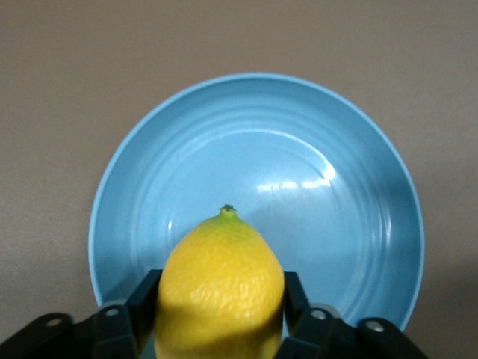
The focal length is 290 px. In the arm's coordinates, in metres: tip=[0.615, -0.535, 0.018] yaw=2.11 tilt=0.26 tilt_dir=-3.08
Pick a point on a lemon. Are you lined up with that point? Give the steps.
Lemon: at (221, 289)
Spot straight below the gripper: (223, 292)
Gap right in the image ≈ -0.003 m
Gap up in the image ≈ 0.012 m
Image right, in the arm's axes = (cos(yaw), sin(yaw)) = (cos(2.11), sin(2.11)) = (-0.513, 0.858)
Image up, in the arm's axes = (-sin(yaw), cos(yaw)) = (-0.858, -0.513)
Move = gap right * image right + gap up * image up = -0.003 * (-0.513, 0.858) + 0.012 * (-0.858, -0.513) = (-0.009, -0.009) m
New position = tip + move = (0.615, -0.535) + (-0.009, -0.009) = (0.606, -0.544) m
Length of the move = sqrt((-0.009)^2 + (-0.009)^2) = 0.013 m
Lined up (within 0.02 m)? 0.013 < 0.02, so yes
